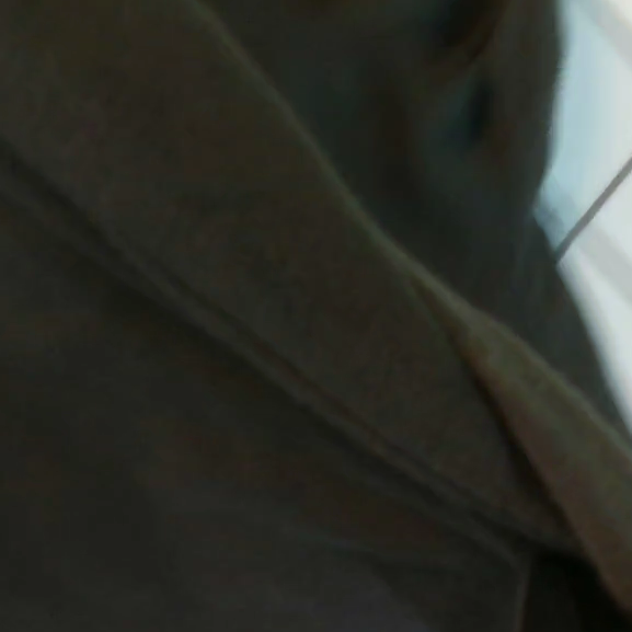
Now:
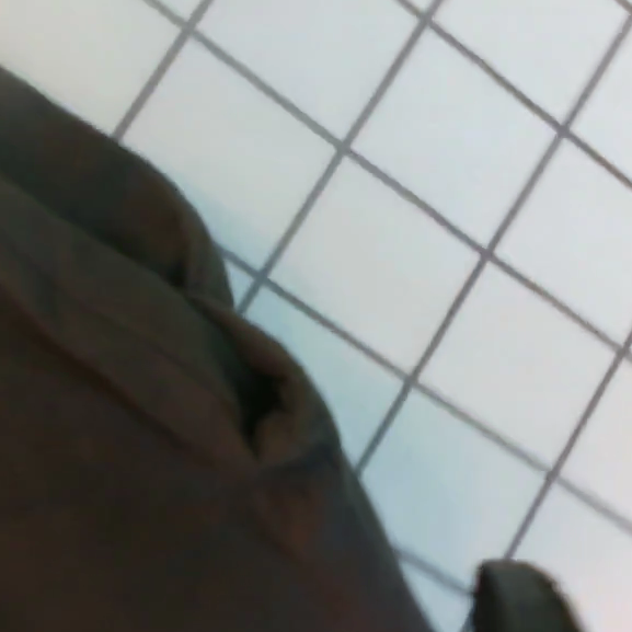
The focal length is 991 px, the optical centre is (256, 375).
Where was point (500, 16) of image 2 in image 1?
out of view
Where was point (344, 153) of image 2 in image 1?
out of view
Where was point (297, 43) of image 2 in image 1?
out of view
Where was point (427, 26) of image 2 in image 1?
out of view
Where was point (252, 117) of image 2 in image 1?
out of view
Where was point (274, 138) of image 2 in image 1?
out of view
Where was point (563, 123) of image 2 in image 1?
out of view
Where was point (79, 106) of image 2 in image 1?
out of view
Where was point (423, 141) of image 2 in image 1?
out of view
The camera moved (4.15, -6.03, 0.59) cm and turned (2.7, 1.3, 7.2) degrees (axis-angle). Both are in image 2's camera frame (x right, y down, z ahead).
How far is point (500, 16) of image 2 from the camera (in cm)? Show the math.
In image 1: out of view, so can't triangulate
Depth ≈ 24.9 cm
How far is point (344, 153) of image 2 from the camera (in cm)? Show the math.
In image 1: out of view, so can't triangulate
Depth ≈ 24.0 cm
